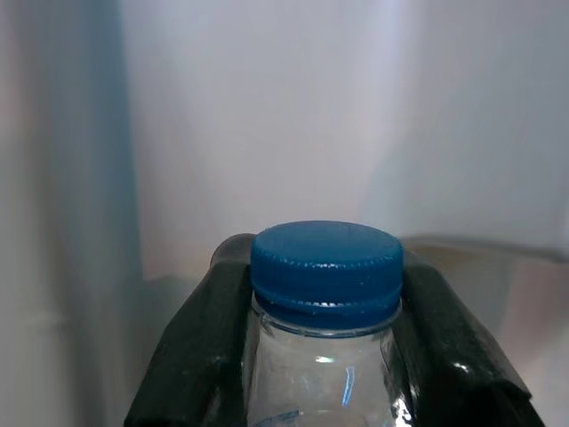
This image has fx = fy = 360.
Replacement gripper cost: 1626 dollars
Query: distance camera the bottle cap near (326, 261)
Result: 60 millimetres, roughly.
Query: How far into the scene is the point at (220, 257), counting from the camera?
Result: Somewhere near 81 millimetres.
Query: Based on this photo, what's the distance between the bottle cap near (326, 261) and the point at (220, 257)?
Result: They're about 30 millimetres apart.
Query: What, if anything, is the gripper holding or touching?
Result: The gripper is holding a clear bottle by its neck, just below the cap.
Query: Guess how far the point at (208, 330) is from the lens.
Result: About 60 millimetres.
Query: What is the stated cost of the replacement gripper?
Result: 1626 dollars
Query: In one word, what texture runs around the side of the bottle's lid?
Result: Ridged
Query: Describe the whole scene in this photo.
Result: A clear bottle with a blue screw cap sits between two black gripper fingers at the bottom of the view. Behind it is a blurry, pale grey-white background with a bluish vertical band on the left.
